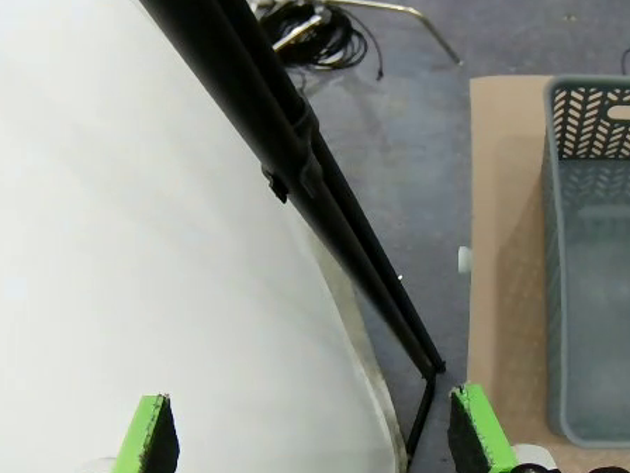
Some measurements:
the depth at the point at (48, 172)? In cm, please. 46.6 centimetres
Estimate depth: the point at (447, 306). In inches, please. 53.7 inches
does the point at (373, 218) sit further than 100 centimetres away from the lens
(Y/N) Y
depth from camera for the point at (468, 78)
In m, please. 1.621 metres
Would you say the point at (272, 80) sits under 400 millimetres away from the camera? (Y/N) Y
